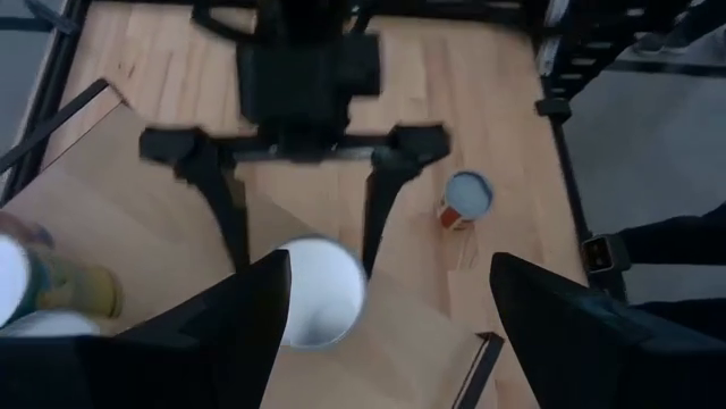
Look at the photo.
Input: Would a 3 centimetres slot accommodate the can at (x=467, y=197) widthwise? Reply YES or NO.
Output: NO
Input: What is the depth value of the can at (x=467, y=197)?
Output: 0.464 metres
